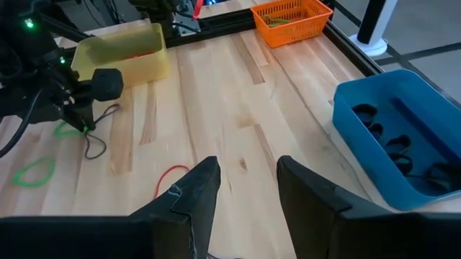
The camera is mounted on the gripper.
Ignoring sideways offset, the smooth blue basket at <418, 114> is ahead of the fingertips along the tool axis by 24 cm.
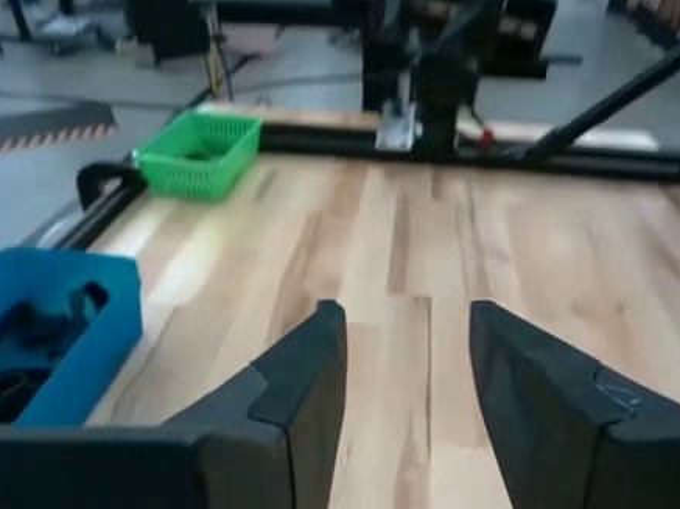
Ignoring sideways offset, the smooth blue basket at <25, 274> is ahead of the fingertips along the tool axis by 29 cm.
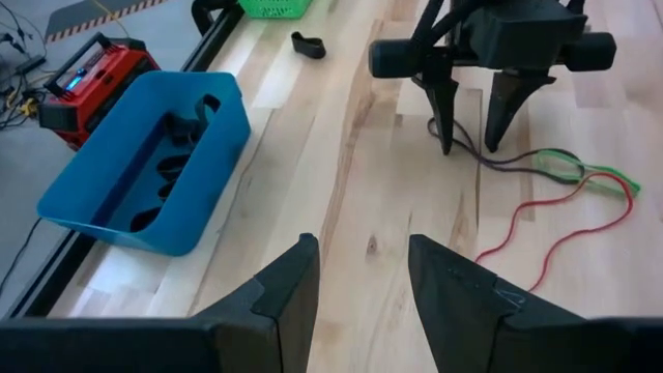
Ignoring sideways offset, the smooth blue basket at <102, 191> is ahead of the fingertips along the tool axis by 22 cm.
